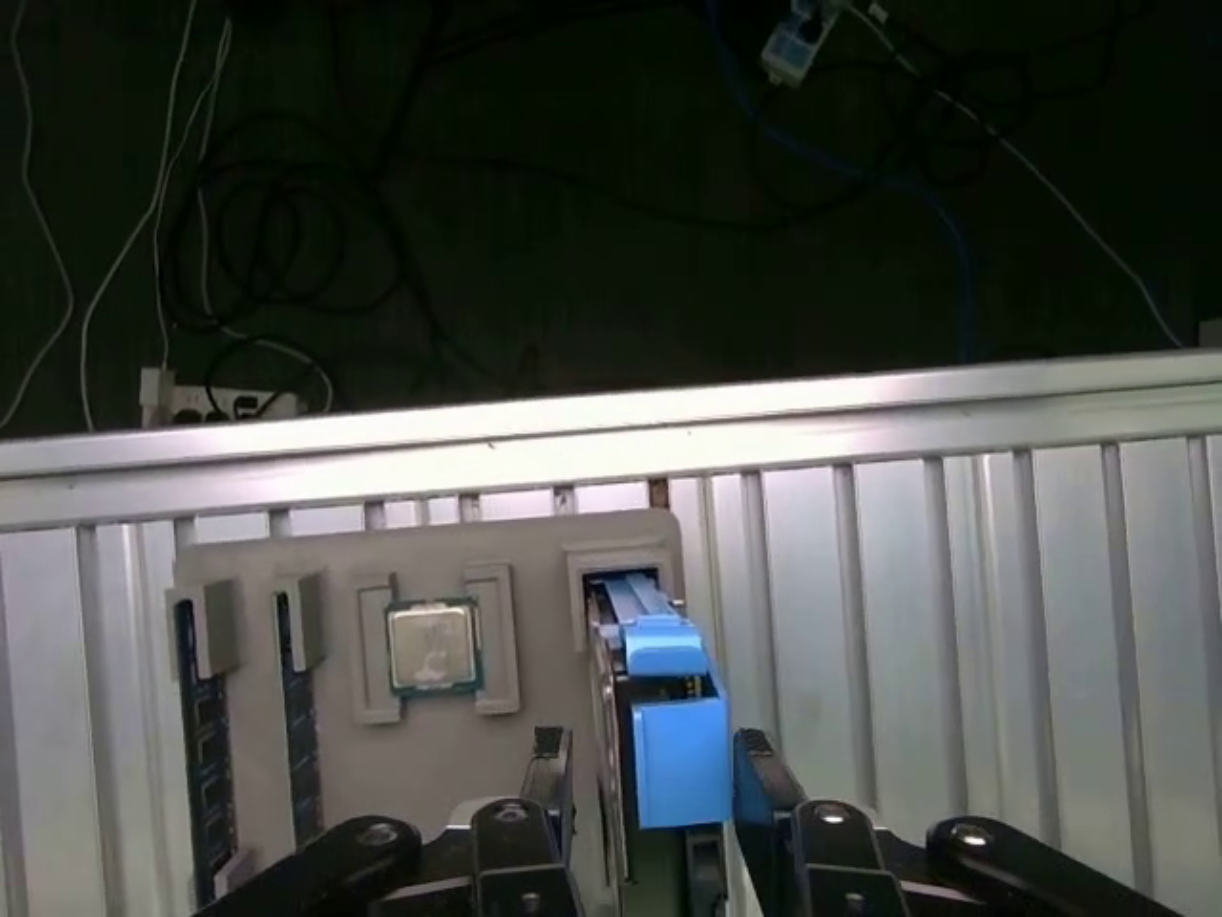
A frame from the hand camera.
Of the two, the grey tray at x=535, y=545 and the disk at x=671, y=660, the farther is the grey tray.
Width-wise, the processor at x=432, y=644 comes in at 35 millimeters.
